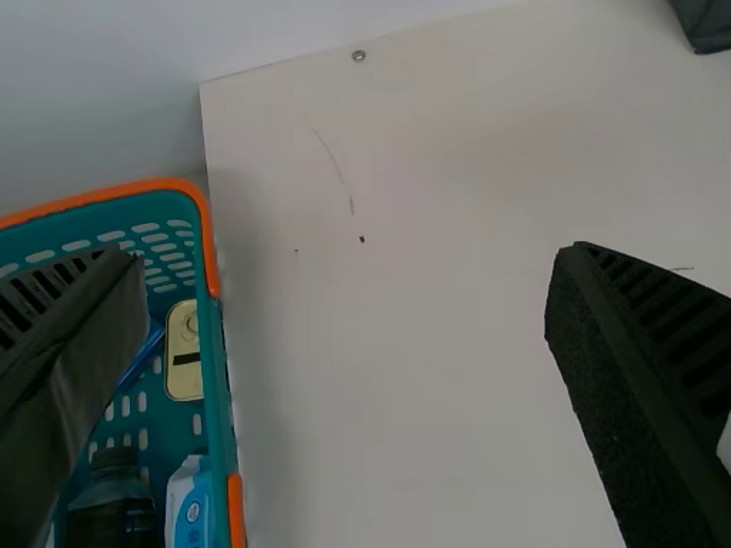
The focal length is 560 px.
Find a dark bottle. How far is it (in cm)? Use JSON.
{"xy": [112, 518], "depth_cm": 46.7}
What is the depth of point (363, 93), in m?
0.56
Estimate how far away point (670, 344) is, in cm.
8.3
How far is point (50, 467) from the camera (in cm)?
8.0
